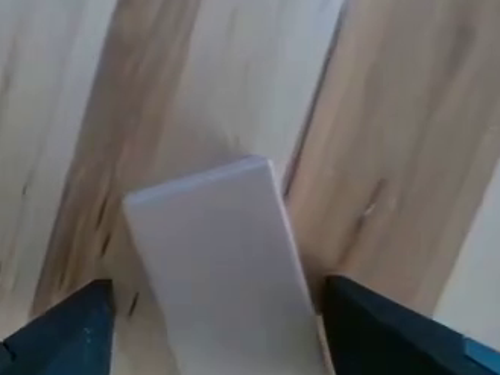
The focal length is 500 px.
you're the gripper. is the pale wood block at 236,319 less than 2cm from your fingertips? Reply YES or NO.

YES

